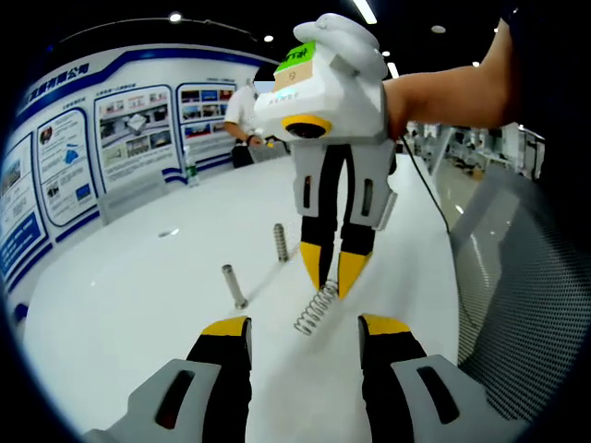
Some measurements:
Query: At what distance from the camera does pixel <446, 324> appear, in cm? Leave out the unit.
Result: 14.5
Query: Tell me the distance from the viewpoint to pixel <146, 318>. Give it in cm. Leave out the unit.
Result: 17.9
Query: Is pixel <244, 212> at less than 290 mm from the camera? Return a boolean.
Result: false
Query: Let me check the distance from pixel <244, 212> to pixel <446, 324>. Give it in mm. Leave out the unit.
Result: 467
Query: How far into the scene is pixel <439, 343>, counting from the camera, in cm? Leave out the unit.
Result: 12.9
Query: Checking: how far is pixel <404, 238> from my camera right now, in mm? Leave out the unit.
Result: 304
